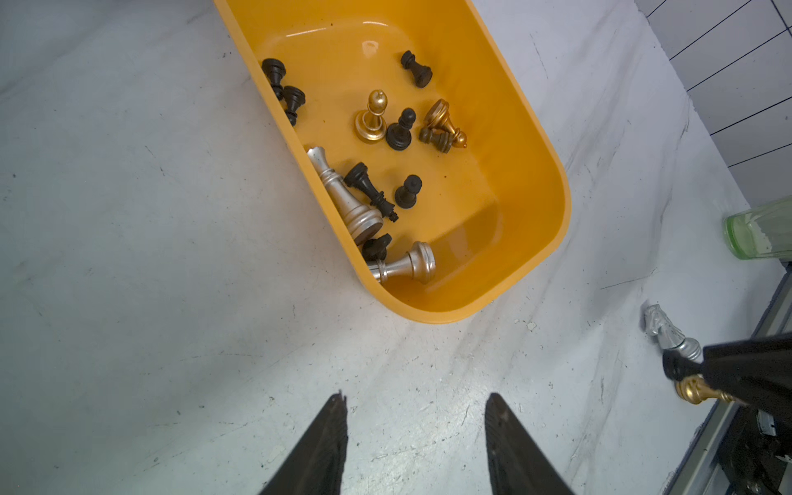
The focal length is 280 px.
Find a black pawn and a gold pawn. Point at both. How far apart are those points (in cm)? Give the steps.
Black pawn: pixel (397, 135), depth ≈ 21.3 cm
Gold pawn: pixel (369, 122), depth ≈ 20.4 cm
Difference in the image plane ≈ 2.1 cm
Depth difference = 21.3 - 20.4 = 0.9 cm
Straight-line distance = √(difference in the image plane² + depth difference²) = √(2.1² + 0.9²) = 2.3 cm
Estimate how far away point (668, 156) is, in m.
0.370
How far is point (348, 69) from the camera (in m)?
0.222
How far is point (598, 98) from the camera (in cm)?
34.1
